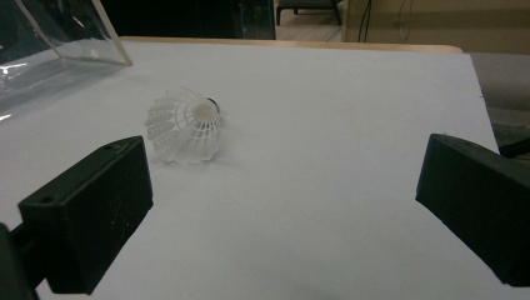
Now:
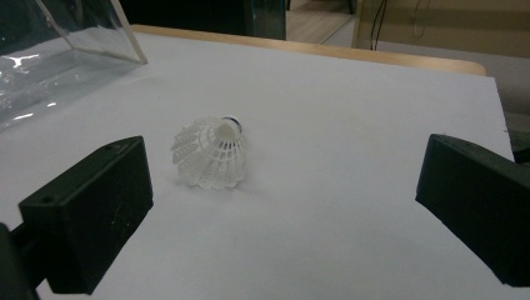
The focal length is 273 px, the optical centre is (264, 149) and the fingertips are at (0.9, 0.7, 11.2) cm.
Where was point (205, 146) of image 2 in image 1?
[182, 126]
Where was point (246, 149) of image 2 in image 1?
[224, 128]
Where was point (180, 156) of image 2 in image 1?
[156, 133]
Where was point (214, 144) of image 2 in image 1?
[192, 124]
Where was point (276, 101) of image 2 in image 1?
[257, 87]
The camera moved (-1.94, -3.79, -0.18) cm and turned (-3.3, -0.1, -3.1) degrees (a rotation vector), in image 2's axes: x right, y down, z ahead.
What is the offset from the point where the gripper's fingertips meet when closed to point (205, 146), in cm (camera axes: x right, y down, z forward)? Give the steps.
Same point in image 1: (182, 126)
Lens distortion: small
Without the rotation = (182, 126) rotated by (3.3, 0.1, 3.1) degrees = (184, 106)
Parallax in y = 106 − 146 = -40 px
Pixels from centre = 106 − 149 = -43 px
Depth = (focal length × move down − pixels from centre × move ahead) ÷ parallax = (273 × (-3.79) − (-43) × (-0.18)) ÷ (-40) = (-1034.67 − 7.74) ÷ (-40) = -1042.41 ÷ (-40) = 26.1 cm
Right of the camera = (x − centre x) × depth ÷ focal length = (205 − 264) × 26.1 ÷ 273 = -5.6 cm
Down from the camera = (y − centre y) × depth ÷ focal length = (146 − 149) × 26.1 ÷ 273 = -0.3 cm
From the fingertips = (right, down, depth) − fingertips = (-5.6, -0.3, 26.1) − (0.9, 0.7, 11.2) = (-6.5, -1.0, 14.9) cm
Would the fingertips close on that exact spot? no
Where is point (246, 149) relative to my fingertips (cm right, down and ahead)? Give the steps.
Same point in image 1: (224, 128)
Lens distortion: small
Without the rotation = (224, 128) rotated by (3.3, 0.1, 3.1) degrees = (226, 110)
Parallax in y = 110 − 149 = -39 px
Pixels from centre = 110 − 149 = -39 px
Depth = (focal length × move down − pixels from centre × move ahead) ÷ parallax = (273 × (-3.79) − (-39) × (-0.18)) ÷ (-39) = (-1034.67 − 7.02) ÷ (-39) = -1041.69 ÷ (-39) = 26.7 cm
Right of the camera = (x − centre x) × depth ÷ focal length = (246 − 264) × 26.7 ÷ 273 = -1.8 cm
Down from the camera = (y − centre y) × depth ÷ focal length = (149 − 149) × 26.7 ÷ 273 = 0.0 cm
From the fingertips = (right, down, depth) − fingertips = (-1.8, 0.0, 26.7) − (0.9, 0.7, 11.2) = (-2.7, -0.7, 15.5) cm
Would the fingertips close on that exact spot? no
